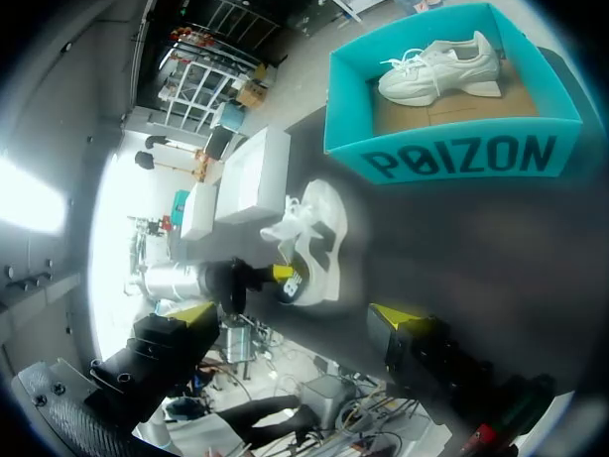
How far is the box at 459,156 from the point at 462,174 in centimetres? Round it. Approx. 7 cm
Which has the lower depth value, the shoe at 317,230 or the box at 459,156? The box
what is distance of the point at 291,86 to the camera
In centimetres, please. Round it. Approx. 227 cm
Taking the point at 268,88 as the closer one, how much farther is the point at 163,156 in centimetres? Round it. Approx. 87 cm
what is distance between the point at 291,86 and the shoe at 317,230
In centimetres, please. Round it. Approx. 261 cm
